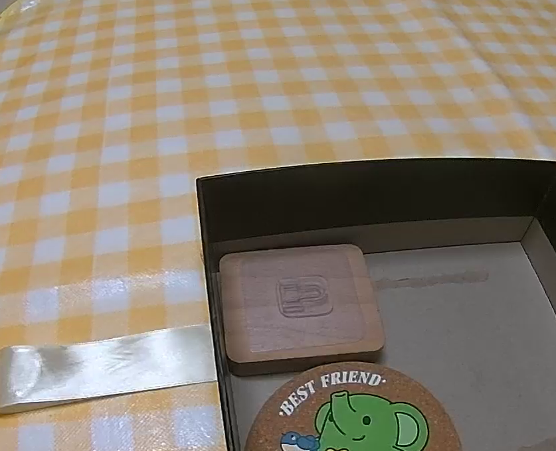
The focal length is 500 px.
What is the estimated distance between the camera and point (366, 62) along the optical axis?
41.2 centimetres

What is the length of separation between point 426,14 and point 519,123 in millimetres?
176

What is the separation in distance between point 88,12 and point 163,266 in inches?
14.33

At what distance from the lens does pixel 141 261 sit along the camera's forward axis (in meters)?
0.266

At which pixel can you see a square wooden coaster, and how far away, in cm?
(301, 301), 23.4 cm

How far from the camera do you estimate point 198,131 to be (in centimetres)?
34.4

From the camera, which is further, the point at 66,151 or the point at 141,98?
the point at 141,98

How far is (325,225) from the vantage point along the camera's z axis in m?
0.252

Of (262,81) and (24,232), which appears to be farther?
(262,81)

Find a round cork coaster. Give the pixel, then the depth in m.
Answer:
(355, 444), 0.193 m

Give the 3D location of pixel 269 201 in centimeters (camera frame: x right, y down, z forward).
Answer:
(-0.4, -1.2, 23.5)

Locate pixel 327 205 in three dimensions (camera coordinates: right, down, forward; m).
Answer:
(0.024, -0.010, 0.244)

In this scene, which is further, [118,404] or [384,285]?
[384,285]

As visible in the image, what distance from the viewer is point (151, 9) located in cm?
47.8

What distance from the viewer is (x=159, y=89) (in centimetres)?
37.9

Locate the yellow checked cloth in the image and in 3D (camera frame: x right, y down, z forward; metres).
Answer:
(175,92), at (-0.077, -0.108, 0.377)

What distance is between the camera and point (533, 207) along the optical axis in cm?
26.2

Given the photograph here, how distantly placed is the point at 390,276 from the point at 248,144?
13.7 cm

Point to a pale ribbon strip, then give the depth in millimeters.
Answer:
[102,367], 221 millimeters

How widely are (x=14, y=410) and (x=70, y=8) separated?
45.2cm

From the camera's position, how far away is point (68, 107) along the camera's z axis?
367 mm
